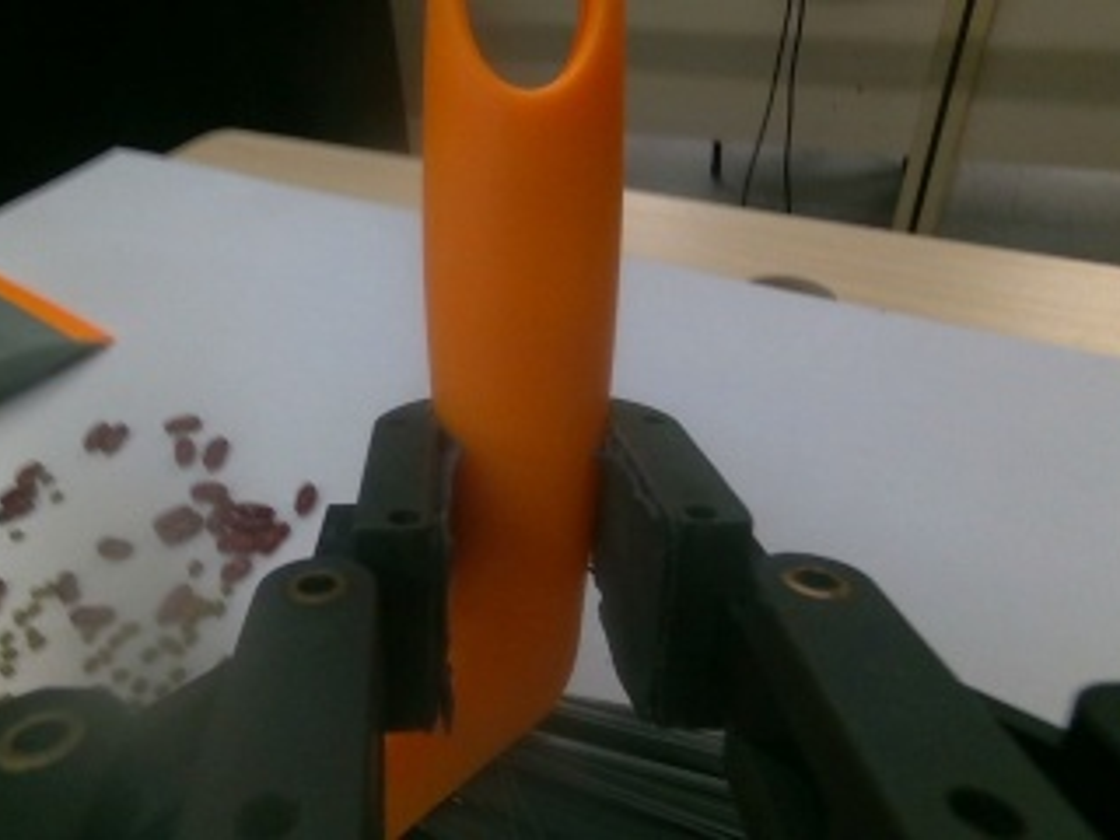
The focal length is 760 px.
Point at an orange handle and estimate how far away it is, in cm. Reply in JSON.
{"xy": [519, 145], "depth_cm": 8.0}
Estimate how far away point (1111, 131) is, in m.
1.08
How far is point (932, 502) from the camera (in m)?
0.24
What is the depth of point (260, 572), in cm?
26.7
